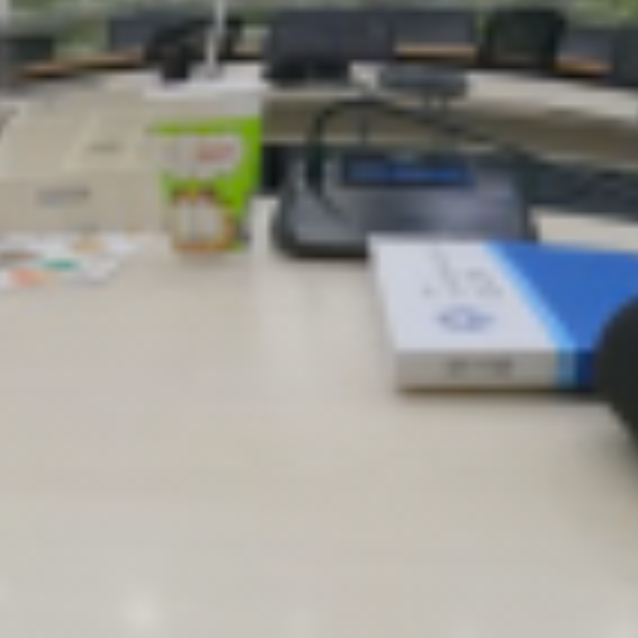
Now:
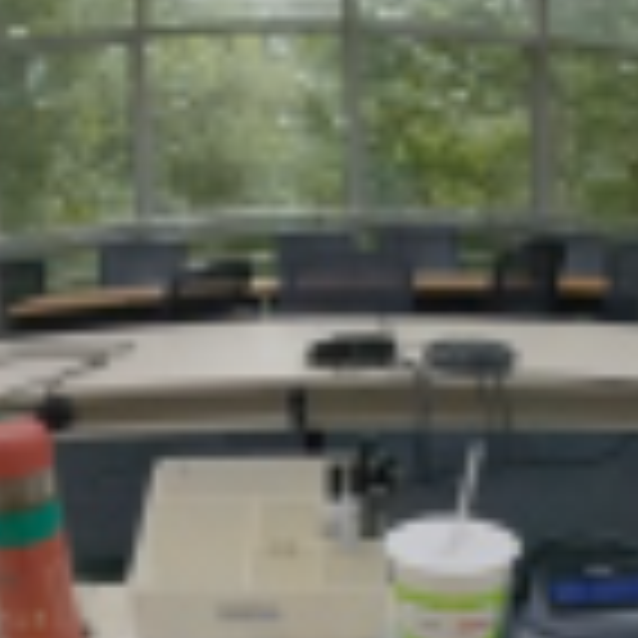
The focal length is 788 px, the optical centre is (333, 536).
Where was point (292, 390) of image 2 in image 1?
hidden
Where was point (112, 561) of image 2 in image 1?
hidden
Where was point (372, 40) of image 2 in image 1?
out of view
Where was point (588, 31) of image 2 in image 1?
out of view
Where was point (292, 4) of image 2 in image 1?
out of view
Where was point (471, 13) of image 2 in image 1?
out of view
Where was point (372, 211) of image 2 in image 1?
out of view
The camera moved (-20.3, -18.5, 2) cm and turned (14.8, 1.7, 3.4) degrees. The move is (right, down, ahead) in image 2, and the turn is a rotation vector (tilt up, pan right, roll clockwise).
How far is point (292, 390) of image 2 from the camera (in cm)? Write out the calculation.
Match in image 1: hidden, so can't triangulate
Depth: about 169.1 cm
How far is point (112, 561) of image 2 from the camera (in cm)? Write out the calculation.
Match in image 1: hidden, so can't triangulate
Depth: about 205.1 cm
